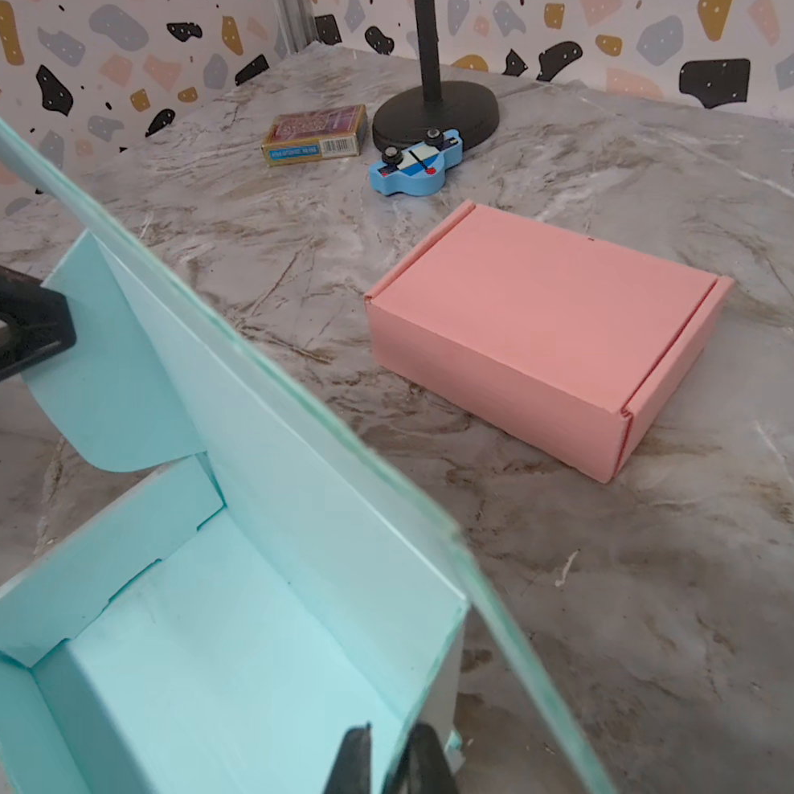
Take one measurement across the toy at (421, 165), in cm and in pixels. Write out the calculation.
True size ≈ 7.9 cm
Opposite edges: (372, 186), (462, 148)
Size in pixels = sqrt((462 - 372)^2 + (186 - 148)^2) = 98 px
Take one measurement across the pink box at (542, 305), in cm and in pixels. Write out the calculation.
True size ≈ 10.9 cm
Opposite edges: (483, 418), (580, 235)
Size in pixels = sqrt((580 - 483)^2 + (418 - 235)^2) = 207 px
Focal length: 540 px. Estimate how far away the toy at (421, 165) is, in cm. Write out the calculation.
Distance from the camera = focal length * true size / size in pixels = 540 * 7.9 / 98 = 43.5 cm
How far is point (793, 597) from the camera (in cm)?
20.8
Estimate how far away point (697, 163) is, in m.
0.393
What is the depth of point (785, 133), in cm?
39.7
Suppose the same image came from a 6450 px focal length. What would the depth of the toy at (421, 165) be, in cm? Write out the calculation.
Distance from the camera = focal length * true size / size in pixels = 6450 * 7.9 / 98 = 519.9 cm
